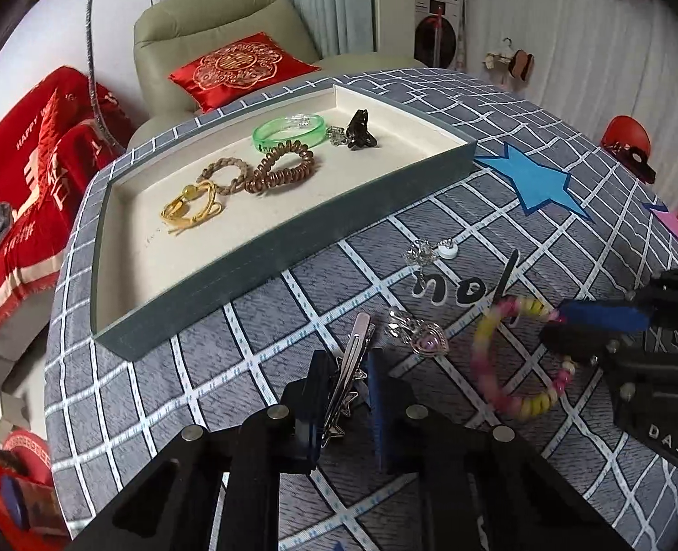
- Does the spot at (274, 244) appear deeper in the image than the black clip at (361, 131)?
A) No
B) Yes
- A
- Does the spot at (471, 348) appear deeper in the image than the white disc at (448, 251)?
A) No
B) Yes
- A
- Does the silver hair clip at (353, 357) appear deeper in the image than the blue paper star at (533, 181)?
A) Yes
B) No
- B
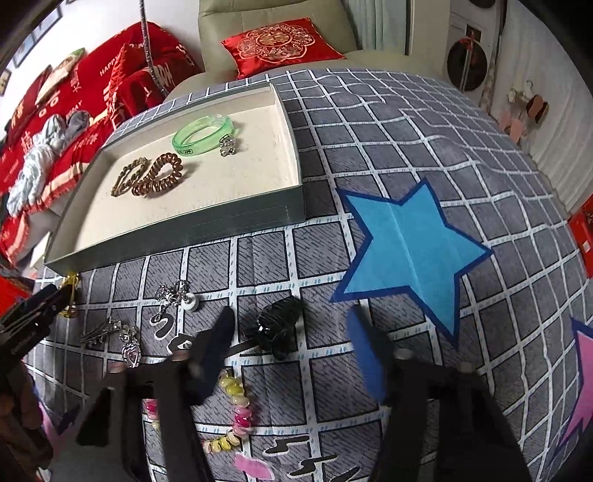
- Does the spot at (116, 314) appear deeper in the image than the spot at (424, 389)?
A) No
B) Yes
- B
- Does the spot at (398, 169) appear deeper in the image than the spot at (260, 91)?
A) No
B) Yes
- A
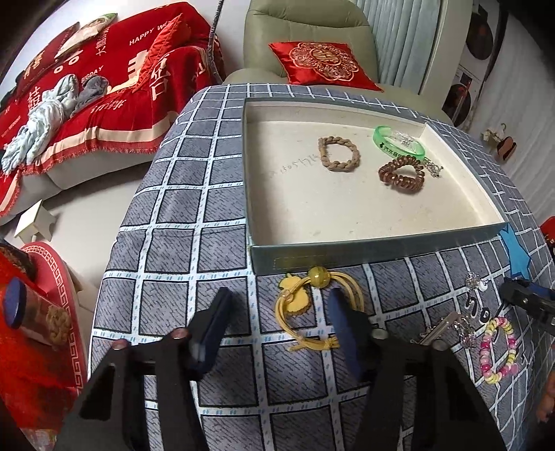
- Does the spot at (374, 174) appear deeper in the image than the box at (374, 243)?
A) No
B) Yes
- B
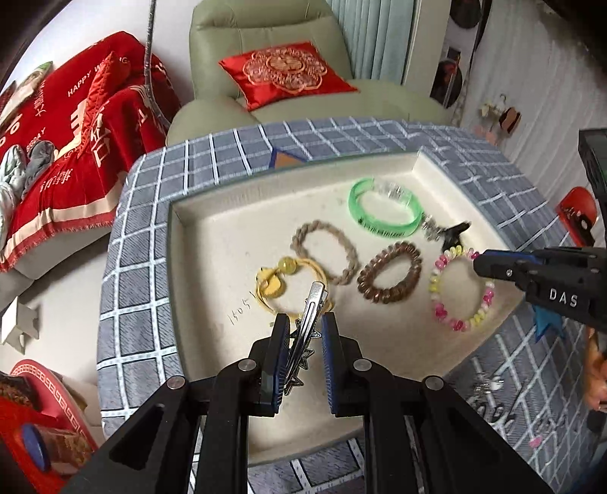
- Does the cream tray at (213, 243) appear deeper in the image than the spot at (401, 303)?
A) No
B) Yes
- B
